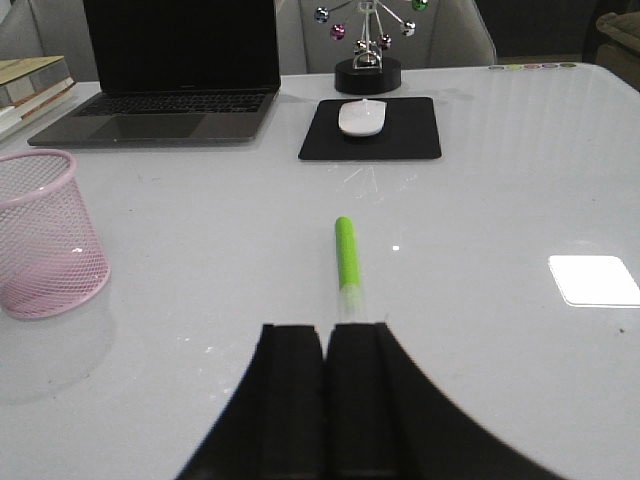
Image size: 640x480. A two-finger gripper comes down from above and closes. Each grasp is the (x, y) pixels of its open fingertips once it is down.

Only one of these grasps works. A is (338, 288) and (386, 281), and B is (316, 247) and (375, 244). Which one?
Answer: B

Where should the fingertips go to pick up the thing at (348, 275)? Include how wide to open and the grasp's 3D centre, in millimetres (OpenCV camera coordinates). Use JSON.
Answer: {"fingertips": [[325, 253], [369, 250]], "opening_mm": 36, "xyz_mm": [26, 20, 410]}

